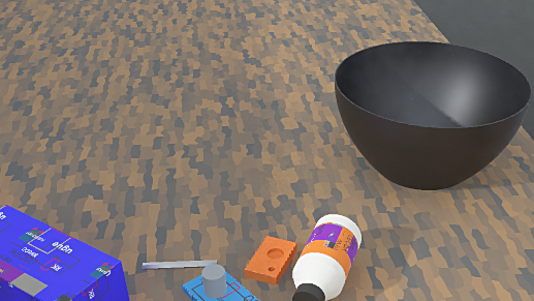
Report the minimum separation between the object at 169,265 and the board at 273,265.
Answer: roughly 0.034 m
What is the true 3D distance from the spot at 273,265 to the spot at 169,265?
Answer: roughly 0.113 m
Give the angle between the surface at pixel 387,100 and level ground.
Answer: roughly 60 degrees
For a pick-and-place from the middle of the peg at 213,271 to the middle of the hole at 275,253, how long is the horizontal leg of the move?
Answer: roughly 0.080 m
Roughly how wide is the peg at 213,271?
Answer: roughly 0.023 m
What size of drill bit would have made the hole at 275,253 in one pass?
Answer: roughly 0.018 m
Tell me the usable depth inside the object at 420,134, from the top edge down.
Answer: roughly 0.119 m
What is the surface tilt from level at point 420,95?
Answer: roughly 61 degrees
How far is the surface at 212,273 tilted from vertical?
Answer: roughly 89 degrees
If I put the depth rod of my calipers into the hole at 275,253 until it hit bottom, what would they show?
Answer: roughly 0.005 m
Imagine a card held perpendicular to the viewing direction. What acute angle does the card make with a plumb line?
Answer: roughly 32 degrees
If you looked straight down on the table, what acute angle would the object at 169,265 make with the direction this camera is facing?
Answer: roughly 89 degrees
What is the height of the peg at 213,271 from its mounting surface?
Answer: roughly 0.026 m
